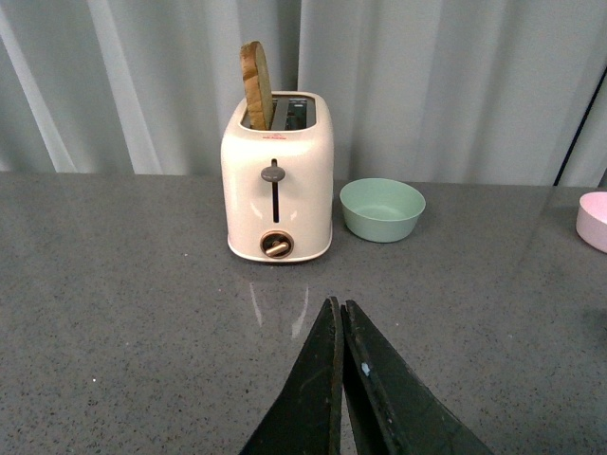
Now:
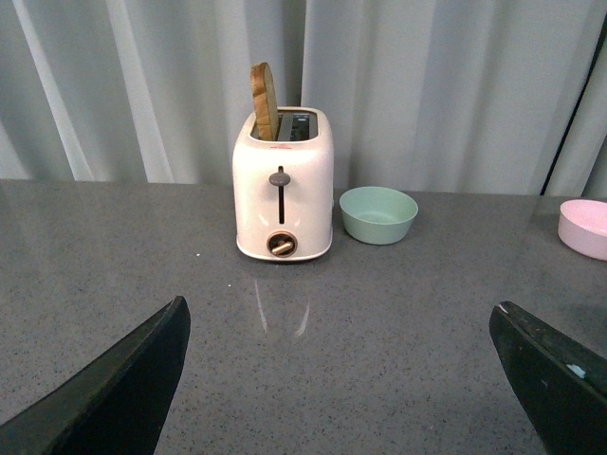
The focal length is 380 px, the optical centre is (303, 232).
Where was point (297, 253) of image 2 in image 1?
[293, 254]
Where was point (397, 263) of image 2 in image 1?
[403, 264]
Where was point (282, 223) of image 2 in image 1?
[276, 221]
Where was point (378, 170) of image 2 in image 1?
[382, 158]
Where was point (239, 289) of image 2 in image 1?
[230, 294]
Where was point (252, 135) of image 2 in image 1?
[243, 123]
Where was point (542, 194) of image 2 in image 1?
[555, 185]
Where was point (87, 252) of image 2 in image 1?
[65, 253]
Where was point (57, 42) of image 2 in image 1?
[27, 19]
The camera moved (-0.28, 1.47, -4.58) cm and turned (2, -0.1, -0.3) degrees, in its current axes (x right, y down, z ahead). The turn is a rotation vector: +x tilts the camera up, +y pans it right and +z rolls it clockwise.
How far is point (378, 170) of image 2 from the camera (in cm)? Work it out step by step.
Match in image 1: (382, 158)
Lens distortion: small
With the camera's turn undone = (382, 158) rotated by (-2, 0.1, 0.3) degrees = (383, 172)
Shift in x = 383 - 378 = 5 px, too small to triangulate
Estimated depth ≈ 72.7 cm
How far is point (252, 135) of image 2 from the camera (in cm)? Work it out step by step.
Match in image 1: (243, 123)
Lens distortion: small
With the camera's turn undone = (243, 123) rotated by (-2, 0.1, 0.3) degrees = (245, 137)
Shift in x = 245 - 252 = -7 px, too small to triangulate
Estimated depth ≈ 50.2 cm
